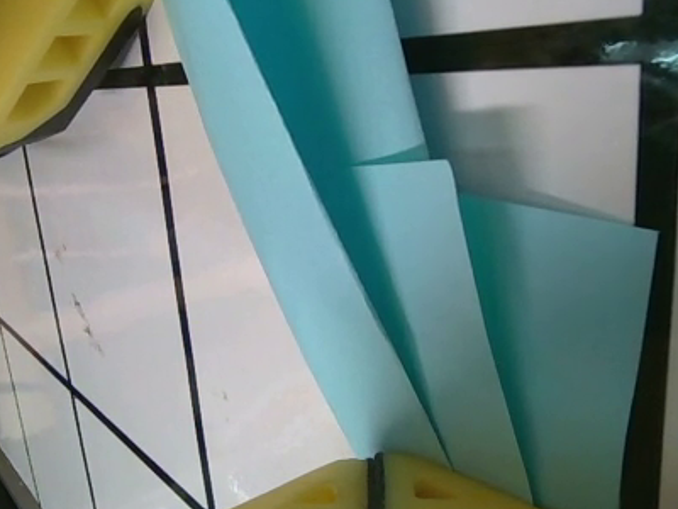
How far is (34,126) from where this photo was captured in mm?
124

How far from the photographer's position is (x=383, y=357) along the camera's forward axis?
0.279 feet

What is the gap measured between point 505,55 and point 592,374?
34 mm

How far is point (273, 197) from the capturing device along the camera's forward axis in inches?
3.60

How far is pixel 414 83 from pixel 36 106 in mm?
75

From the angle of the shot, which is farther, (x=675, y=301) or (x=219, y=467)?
(x=219, y=467)

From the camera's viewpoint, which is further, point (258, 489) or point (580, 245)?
point (258, 489)

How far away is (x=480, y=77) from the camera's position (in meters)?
0.071

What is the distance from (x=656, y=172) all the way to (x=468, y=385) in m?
0.033

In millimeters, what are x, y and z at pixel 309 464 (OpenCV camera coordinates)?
(-5, 37, 118)

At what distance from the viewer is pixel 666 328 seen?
0.199ft

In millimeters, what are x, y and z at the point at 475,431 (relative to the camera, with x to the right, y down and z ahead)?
(16, 21, 80)

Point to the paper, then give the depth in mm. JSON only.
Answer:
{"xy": [297, 90], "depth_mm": 82}

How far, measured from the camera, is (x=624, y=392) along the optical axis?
2.59 inches

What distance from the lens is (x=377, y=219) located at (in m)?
0.080

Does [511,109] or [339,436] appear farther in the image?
[339,436]

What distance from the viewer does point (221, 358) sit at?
0.135 m

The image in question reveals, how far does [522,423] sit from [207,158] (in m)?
0.073
